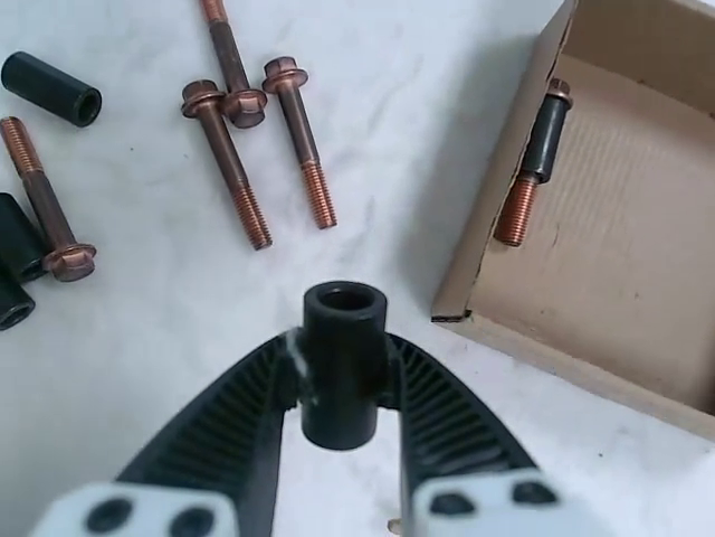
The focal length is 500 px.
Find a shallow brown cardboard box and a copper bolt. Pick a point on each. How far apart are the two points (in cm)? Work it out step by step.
Shallow brown cardboard box: at (601, 301), depth ≈ 23.0 cm
Copper bolt: at (202, 95), depth ≈ 21.2 cm
Difference across the image ≈ 19.6 cm
Depth difference = 23.0 - 21.2 = 1.8 cm
Distance = sqrt(difference across the image^2 + depth difference^2) = sqrt(19.6^2 + 1.8^2) = 19.7 cm
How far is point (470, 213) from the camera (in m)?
0.23
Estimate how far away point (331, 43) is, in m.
0.23
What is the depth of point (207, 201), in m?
0.22
